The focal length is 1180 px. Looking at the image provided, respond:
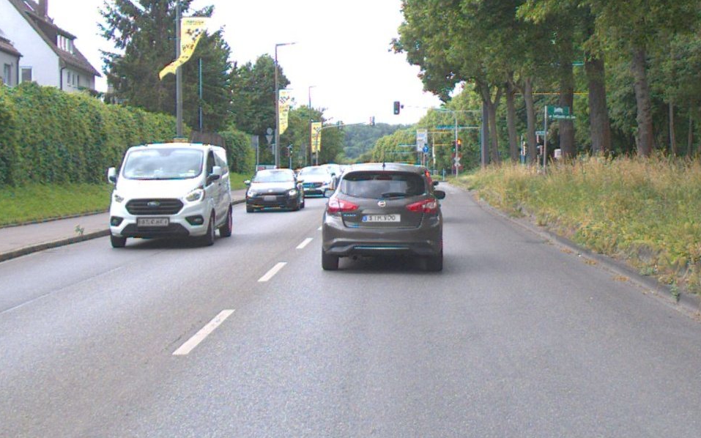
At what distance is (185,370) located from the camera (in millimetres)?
8998

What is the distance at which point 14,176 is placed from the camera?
3460cm

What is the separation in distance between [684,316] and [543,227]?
1486 cm

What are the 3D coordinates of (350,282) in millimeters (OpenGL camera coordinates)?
(10, -794, -15655)

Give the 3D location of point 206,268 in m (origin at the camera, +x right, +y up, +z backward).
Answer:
(-2.18, -0.71, -18.31)

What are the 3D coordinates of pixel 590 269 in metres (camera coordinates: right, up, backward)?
(3.56, -0.73, -17.44)

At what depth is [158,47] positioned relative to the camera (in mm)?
76381

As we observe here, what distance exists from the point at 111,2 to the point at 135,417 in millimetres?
71320

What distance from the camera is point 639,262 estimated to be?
1660cm

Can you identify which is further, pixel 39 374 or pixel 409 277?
pixel 409 277

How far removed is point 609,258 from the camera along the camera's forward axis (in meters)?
18.2

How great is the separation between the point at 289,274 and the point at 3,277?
4460mm

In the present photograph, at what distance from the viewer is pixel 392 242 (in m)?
16.4

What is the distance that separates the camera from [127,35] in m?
75.1

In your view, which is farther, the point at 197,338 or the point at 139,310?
the point at 139,310

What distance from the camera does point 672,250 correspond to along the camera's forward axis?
52.0 feet

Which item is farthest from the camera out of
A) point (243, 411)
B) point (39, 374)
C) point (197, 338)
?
point (197, 338)

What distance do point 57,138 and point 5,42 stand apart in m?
34.5

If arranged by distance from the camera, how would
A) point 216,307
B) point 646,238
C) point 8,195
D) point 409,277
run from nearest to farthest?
1. point 216,307
2. point 409,277
3. point 646,238
4. point 8,195

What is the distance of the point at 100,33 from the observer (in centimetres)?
7505

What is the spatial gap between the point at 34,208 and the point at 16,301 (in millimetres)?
18364

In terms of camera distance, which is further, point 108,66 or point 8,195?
point 108,66

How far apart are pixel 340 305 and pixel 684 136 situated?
65.9 meters
